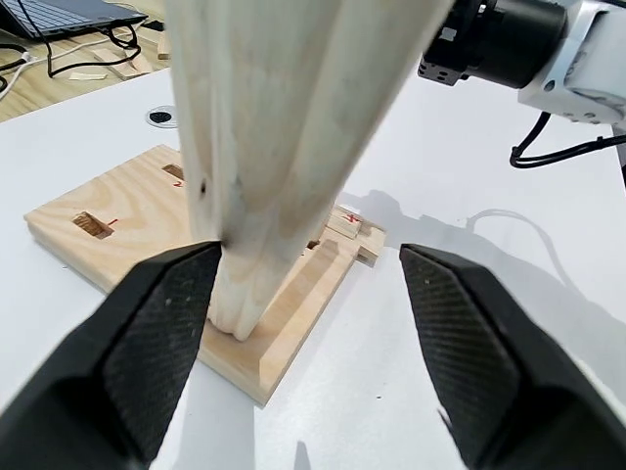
Estimate, in the real 3D scene, the distance from the point at (16, 367) to the point at (385, 261). Use a full sentence. Answer: Measured point to point, the point at (16, 367) and the point at (385, 261) are 28cm apart.
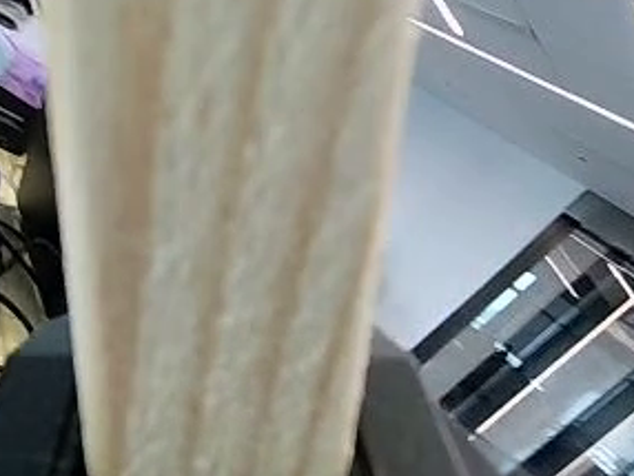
Estimate, in the real 3D scene, the distance from the point at (451, 435) to the point at (344, 71). Use a full sentence. Answer: Measured point to point, the point at (451, 435) and the point at (344, 71) are 4cm apart.
